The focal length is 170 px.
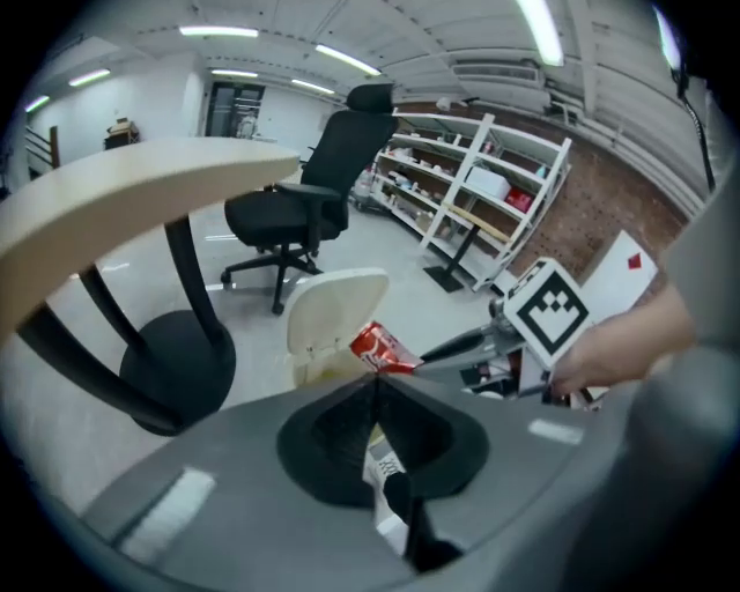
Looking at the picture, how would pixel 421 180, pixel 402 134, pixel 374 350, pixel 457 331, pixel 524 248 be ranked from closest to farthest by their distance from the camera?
pixel 374 350
pixel 457 331
pixel 524 248
pixel 402 134
pixel 421 180

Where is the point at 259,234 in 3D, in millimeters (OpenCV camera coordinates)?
(-404, -187, 557)

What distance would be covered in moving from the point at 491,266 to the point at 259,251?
2.150 m

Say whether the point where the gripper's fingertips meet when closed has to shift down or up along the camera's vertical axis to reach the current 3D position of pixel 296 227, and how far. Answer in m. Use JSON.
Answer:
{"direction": "up", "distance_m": 0.283}

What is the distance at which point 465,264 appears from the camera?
6.184 ft

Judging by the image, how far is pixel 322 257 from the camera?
51.13 inches

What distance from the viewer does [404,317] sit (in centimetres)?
111.6

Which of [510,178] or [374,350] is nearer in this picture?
[374,350]

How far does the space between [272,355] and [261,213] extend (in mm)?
604

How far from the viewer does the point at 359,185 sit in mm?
2688

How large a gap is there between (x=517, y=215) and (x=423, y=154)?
2.162 m

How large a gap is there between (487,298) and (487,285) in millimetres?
375

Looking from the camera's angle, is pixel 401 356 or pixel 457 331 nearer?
pixel 401 356

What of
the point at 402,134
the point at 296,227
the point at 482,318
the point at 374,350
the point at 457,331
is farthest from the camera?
the point at 402,134

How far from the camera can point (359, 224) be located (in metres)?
2.087

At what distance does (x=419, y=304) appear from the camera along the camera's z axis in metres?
1.272

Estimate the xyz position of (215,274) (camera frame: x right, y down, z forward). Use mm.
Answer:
(-917, -65, 829)

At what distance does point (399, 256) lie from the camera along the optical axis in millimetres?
1790

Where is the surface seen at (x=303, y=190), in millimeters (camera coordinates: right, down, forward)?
(-204, -291, 472)

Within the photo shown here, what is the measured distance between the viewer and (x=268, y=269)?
1.016 m

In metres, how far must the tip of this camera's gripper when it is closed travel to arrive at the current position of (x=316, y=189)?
0.592

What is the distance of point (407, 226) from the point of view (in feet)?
9.267

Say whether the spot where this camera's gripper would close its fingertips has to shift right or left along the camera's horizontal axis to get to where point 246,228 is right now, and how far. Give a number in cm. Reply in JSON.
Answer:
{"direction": "left", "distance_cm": 44.9}

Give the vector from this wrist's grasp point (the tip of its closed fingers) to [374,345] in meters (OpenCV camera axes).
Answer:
(-0.004, 0.023, 0.105)

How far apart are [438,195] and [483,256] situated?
1033 mm

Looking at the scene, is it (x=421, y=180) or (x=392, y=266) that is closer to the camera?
(x=392, y=266)

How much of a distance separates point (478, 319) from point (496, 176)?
60.43 inches
